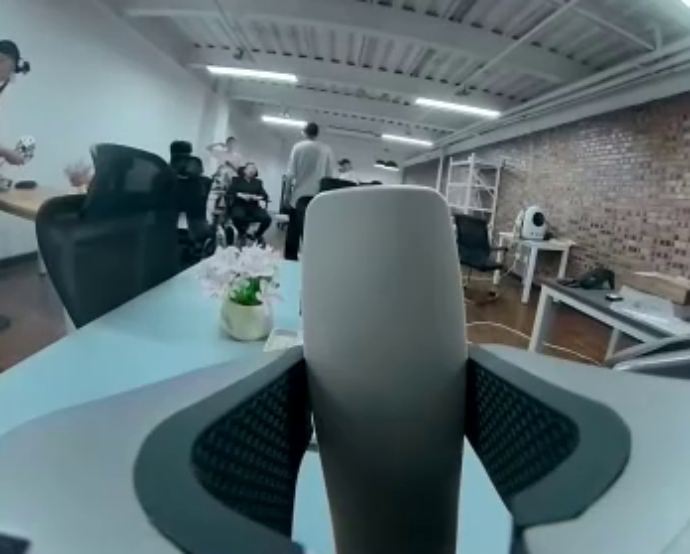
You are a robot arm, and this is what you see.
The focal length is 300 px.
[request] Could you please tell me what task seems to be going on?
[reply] Unclear; no object is visibly being handled by the gripper.
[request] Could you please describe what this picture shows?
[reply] A wide-angle view of an office-like room with a large gray gripper part in front, a pale blue table holding a pot of flowers, several people and chairs in the background, and a brick wall on the right.
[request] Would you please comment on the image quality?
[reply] The image is somewhat soft, with wide-angle distortion and a cool tint.
[request] At what distance from the camera does point 619,298 appear? Answer in a sentence.
[reply] Along the camera's viewing axis, point 619,298 is 1.11 m out.
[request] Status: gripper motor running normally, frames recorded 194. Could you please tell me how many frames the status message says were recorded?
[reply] 194 frames
